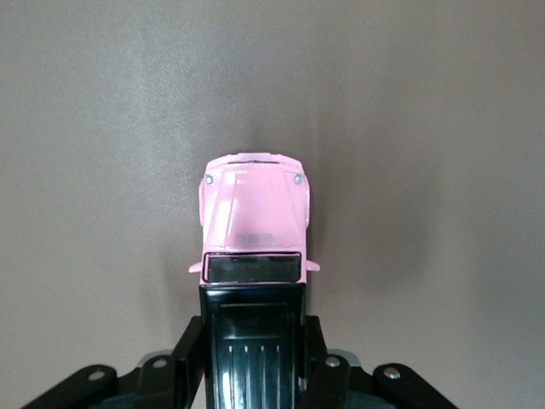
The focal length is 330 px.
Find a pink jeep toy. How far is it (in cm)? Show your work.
Position in the image: (254, 195)
Opposite edges: (252, 153), (254, 282)
Span in the image = √((254 − 252)² + (282 − 153)²) = 129 px
Actual span ≈ 5.7 cm
Distance = focal length × actual span / span in the image = 330 × 5.7 / 129 = 14.6 cm
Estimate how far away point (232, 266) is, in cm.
14.3
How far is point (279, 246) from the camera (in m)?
0.15
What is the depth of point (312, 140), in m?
0.16
